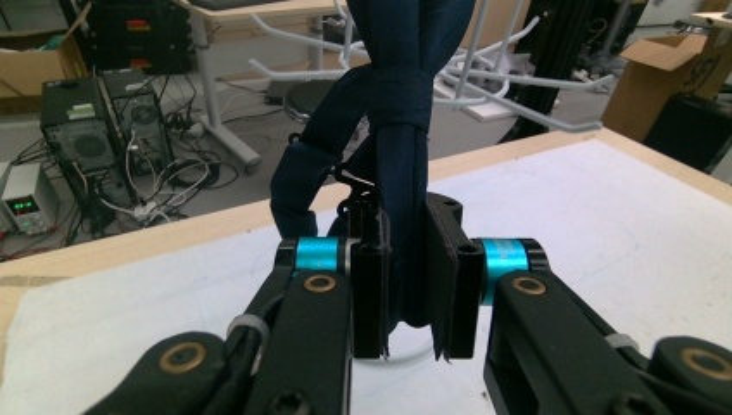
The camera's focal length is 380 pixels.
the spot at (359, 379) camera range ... 0.277 m.
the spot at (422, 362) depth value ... 0.293 m.
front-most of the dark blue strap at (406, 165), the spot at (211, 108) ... The dark blue strap at (406, 165).
